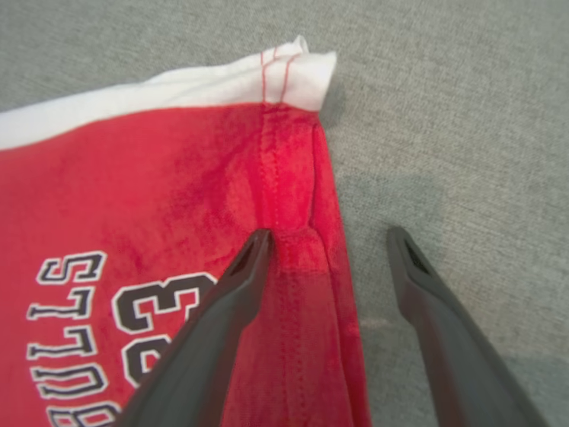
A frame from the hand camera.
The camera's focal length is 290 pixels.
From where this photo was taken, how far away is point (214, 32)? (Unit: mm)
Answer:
about 131 mm
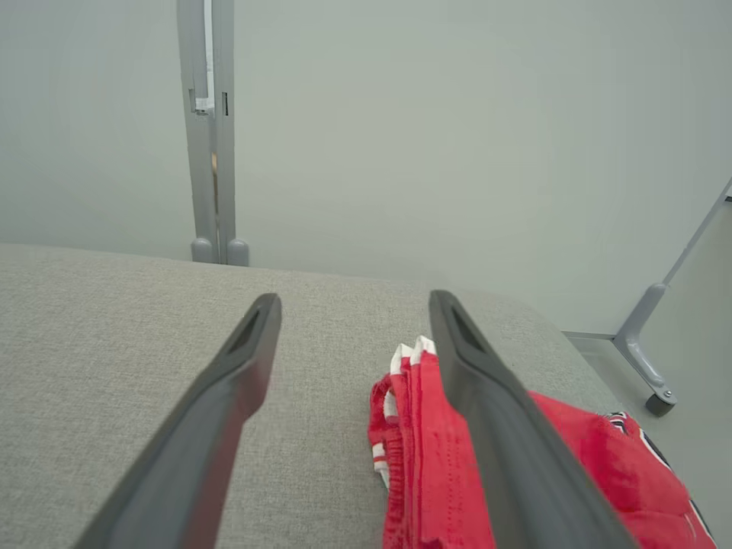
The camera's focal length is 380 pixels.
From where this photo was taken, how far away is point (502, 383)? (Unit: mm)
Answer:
about 77 mm
